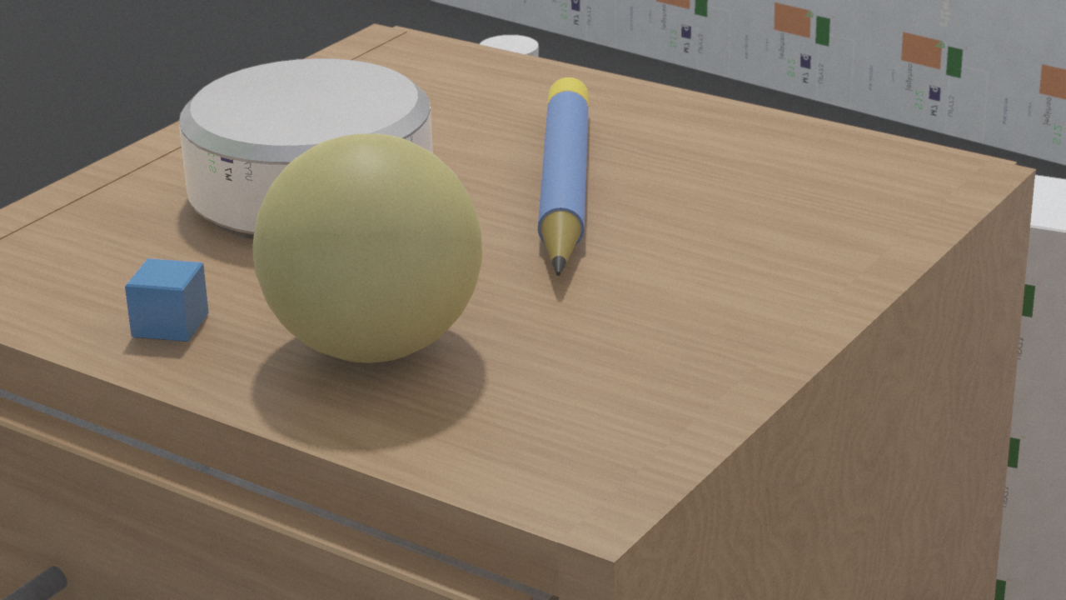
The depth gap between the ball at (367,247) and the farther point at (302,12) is 3685 mm.
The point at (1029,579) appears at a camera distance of 973 mm.
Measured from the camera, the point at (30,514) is 639 mm away.
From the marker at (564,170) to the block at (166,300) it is 148 mm.
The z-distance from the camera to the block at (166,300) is 624 mm.
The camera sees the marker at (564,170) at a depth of 698 mm.
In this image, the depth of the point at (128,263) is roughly 678 mm.
